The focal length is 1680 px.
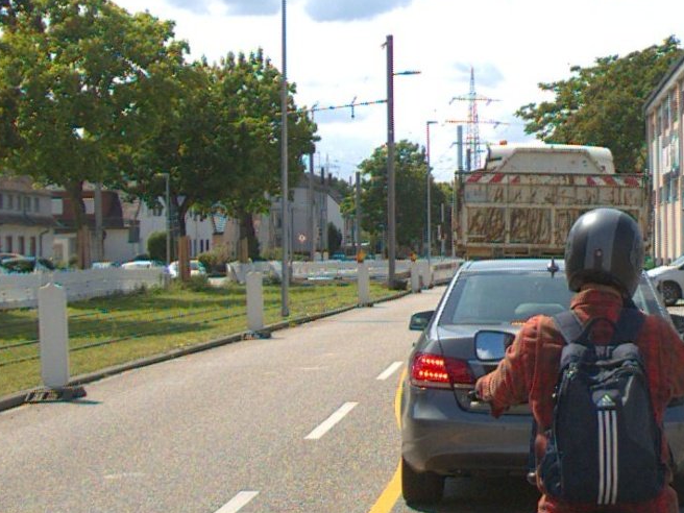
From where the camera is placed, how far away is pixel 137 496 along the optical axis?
11156mm

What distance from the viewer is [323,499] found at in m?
10.6

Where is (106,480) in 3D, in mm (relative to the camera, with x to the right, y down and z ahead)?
(-1620, 1492, 12146)

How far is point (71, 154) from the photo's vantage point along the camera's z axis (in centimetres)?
5695

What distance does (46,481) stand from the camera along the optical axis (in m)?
12.2

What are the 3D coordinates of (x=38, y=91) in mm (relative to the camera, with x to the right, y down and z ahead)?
(-9907, -5220, 57673)

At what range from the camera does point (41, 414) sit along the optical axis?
17.5m

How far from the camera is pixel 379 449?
1327 centimetres

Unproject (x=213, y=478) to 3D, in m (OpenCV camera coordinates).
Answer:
(-0.87, 1.45, 11.82)

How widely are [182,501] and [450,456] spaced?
2096 mm

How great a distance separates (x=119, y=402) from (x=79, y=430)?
2.77m

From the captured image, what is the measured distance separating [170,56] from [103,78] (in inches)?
114

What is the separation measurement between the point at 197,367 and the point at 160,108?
3837 centimetres

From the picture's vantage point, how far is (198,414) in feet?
54.2

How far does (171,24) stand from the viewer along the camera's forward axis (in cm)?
6232

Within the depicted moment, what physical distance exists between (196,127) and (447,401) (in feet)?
211

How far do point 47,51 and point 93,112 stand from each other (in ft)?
8.37

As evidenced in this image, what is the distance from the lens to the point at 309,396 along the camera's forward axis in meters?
17.9
